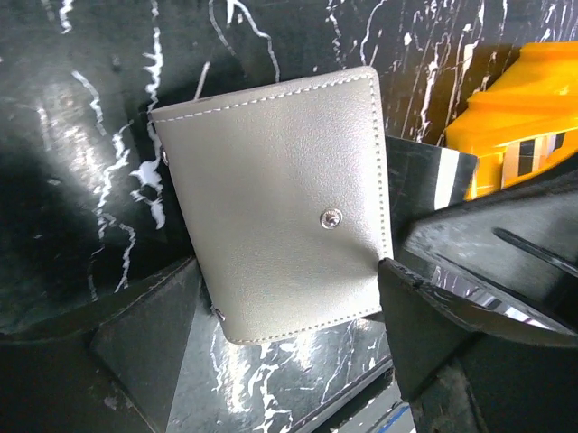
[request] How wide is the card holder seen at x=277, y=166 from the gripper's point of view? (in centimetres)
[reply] 7.8 cm
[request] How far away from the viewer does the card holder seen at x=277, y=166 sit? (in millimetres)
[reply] 125 mm
